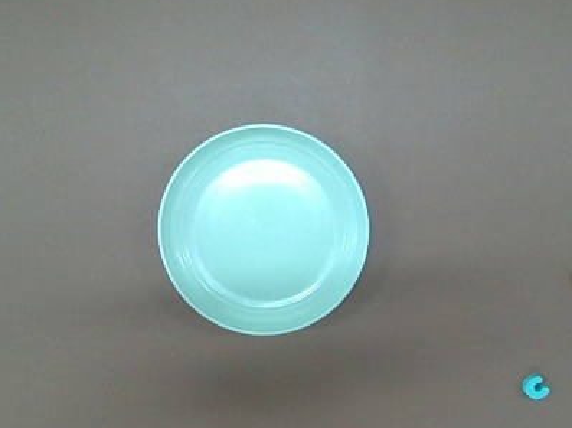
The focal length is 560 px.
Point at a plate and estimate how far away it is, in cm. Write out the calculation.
Position in the image: (264, 211)
Endpoints: (263, 124), (263, 335)
Size in the image = 335 − 124 = 211 px
Real size ≈ 19.8 cm
Depth = focal length × real size / size in the image = 560 × 19.8 / 211 = 52.5 cm
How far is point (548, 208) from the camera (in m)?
0.542
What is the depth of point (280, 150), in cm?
52.3
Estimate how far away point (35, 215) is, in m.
0.546
